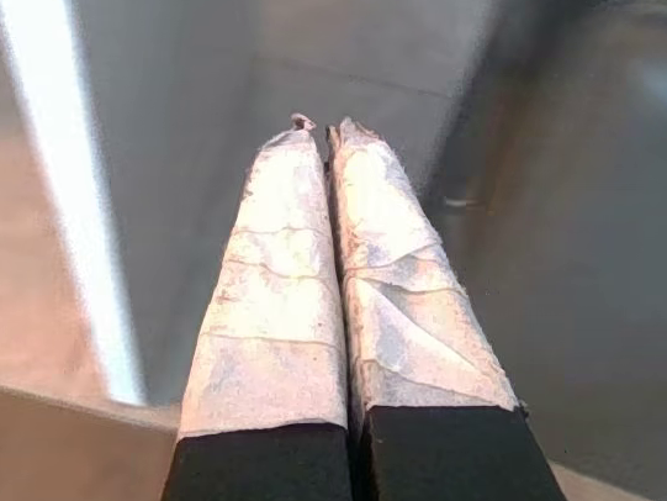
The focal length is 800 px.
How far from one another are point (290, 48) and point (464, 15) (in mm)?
307

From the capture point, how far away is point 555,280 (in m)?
0.28

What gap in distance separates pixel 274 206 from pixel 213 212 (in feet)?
3.31

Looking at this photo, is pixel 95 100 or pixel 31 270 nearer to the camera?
pixel 95 100

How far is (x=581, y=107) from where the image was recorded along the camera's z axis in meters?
0.23

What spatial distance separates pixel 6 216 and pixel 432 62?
2.287 feet

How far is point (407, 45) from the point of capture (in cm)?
131.9

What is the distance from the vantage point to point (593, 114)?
227mm

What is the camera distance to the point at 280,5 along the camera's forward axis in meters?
1.33

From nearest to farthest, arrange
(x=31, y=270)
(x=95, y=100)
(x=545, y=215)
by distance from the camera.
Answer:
(x=545, y=215) → (x=95, y=100) → (x=31, y=270)

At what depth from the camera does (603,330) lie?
0.976 feet

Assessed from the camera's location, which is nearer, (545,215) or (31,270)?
(545,215)

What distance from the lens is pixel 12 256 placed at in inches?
40.62

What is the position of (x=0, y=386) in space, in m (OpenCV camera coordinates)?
(-0.397, 0.163, 0.941)

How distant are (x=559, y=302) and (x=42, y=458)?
30.30 inches

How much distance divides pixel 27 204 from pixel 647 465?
908 mm

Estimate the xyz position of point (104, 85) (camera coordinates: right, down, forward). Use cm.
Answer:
(-15.0, -10.7, 51.0)

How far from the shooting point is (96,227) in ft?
1.99

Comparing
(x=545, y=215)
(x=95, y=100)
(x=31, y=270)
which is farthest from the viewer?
(x=31, y=270)

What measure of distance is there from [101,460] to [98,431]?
0.04 m

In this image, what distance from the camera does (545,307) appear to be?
29.8 cm

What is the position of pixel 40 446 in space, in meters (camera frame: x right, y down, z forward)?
(-0.337, 0.224, 0.913)
